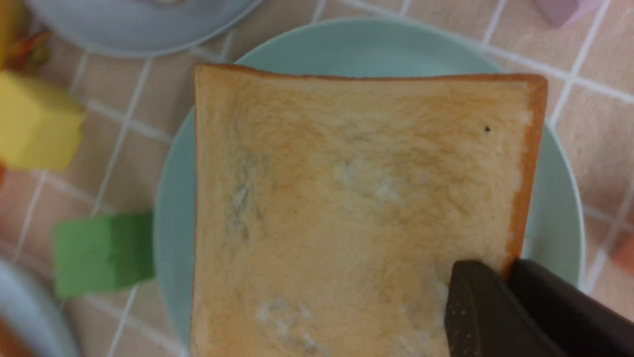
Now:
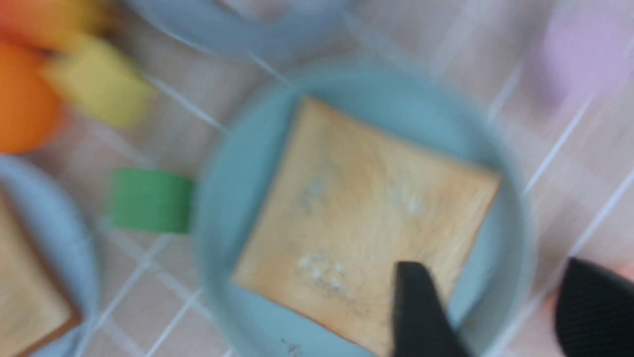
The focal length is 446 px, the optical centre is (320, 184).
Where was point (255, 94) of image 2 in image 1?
hidden
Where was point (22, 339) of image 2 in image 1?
out of view
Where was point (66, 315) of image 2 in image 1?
out of view
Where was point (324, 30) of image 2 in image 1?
out of view
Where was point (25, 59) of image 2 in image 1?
out of view
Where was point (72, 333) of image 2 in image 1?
out of view
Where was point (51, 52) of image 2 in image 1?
out of view
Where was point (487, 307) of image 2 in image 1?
hidden
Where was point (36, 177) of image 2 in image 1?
out of view
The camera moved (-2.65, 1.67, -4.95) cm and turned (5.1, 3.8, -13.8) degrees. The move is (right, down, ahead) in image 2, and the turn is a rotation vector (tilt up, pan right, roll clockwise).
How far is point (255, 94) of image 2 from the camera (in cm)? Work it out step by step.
Same point in image 1: hidden, so can't triangulate
Estimated depth ≈ 27.6 cm
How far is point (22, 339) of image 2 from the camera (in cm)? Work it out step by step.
Same point in image 1: out of view, so can't triangulate
Estimated depth ≈ 27.3 cm
